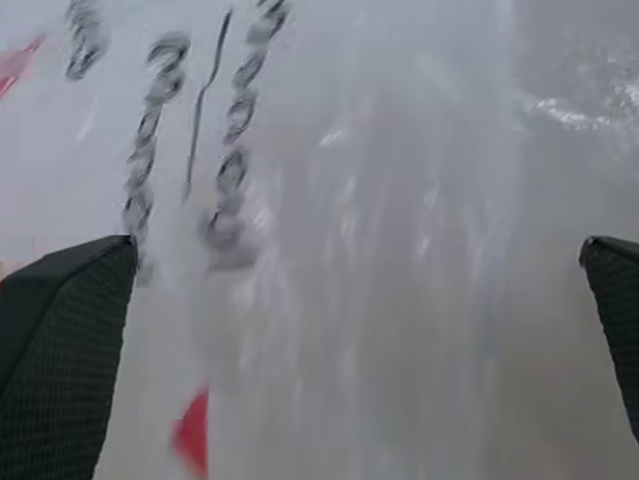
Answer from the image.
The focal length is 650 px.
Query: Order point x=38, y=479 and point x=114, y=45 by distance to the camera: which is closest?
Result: Point x=38, y=479
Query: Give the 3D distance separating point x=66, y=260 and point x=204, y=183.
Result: About 51 millimetres
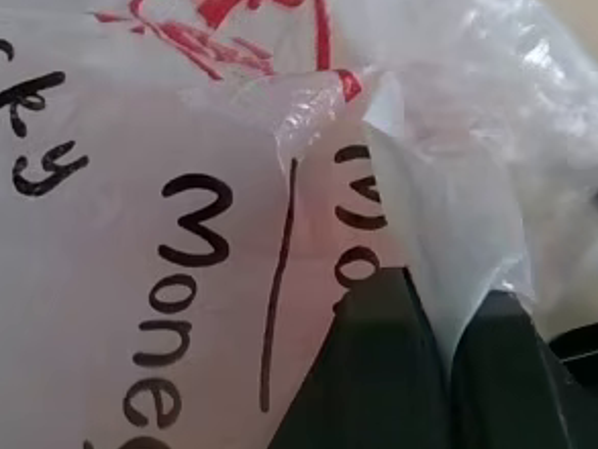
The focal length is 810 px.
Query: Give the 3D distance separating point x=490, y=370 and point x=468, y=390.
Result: About 3 millimetres
